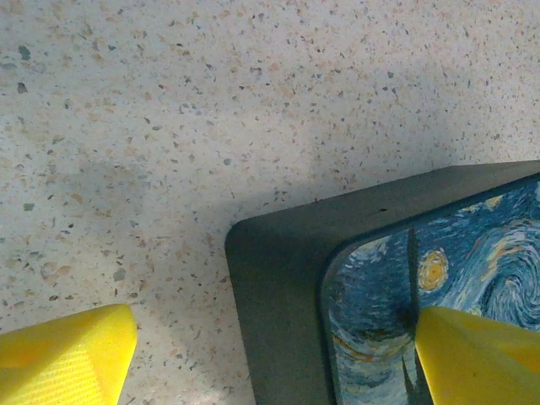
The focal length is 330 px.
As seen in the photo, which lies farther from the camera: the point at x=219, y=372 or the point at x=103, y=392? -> the point at x=219, y=372
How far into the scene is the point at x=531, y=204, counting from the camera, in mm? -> 114 mm
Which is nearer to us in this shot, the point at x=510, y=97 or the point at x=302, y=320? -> the point at x=302, y=320
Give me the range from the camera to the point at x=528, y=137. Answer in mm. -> 252 mm
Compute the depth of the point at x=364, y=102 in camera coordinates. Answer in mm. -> 177 mm
